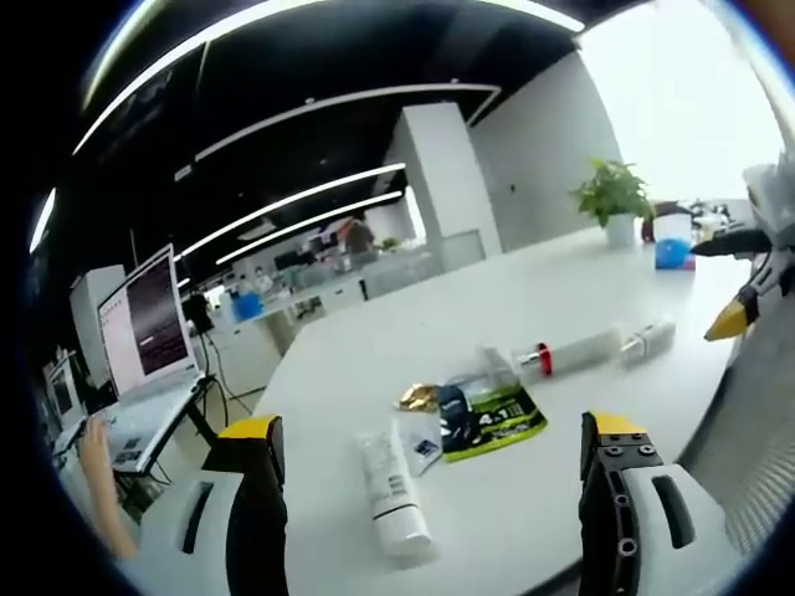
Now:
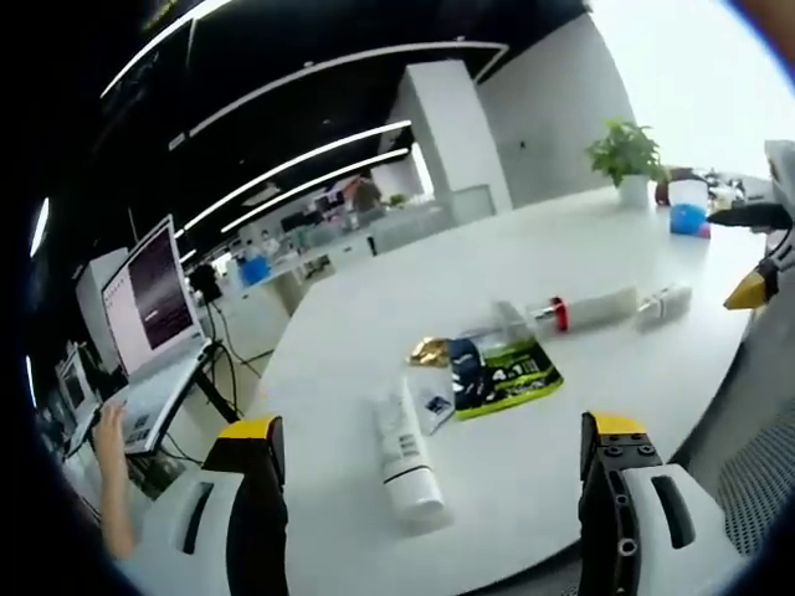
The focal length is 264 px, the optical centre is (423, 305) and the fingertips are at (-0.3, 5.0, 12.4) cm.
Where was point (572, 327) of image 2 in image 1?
[556, 371]
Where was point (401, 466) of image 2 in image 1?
[390, 504]
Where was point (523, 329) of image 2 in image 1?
[509, 375]
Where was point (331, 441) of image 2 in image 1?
[322, 479]
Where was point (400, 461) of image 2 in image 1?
[389, 499]
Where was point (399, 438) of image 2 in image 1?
[388, 479]
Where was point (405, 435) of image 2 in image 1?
[394, 476]
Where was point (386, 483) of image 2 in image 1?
[376, 520]
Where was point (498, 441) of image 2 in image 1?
[484, 481]
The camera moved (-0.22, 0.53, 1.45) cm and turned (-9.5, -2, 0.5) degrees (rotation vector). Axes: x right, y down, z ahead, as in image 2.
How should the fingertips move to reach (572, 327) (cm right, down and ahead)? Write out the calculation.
Same point in image 1: (556, 371)
Lens distortion: too large to triangulate
Estimated depth: about 29.8 cm
Right of the camera: about 18.9 cm
Down from the camera: about 2.8 cm
From the fingertips = (right, down, depth) - fingertips = (18.9, 2.8, 29.8) - (-0.3, 5.0, 12.4) = (19.2, -2.2, 17.4) cm
Between the fingers? no
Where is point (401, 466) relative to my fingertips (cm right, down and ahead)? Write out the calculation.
Same point in image 1: (390, 504)
Lens distortion: too large to triangulate
Estimated depth: about 18.2 cm
Right of the camera: about -1.8 cm
Down from the camera: about 12.9 cm
From the fingertips = (right, down, depth) - fingertips = (-1.8, 12.9, 18.2) - (-0.3, 5.0, 12.4) = (-1.5, 7.9, 5.8) cm
Between the fingers? no
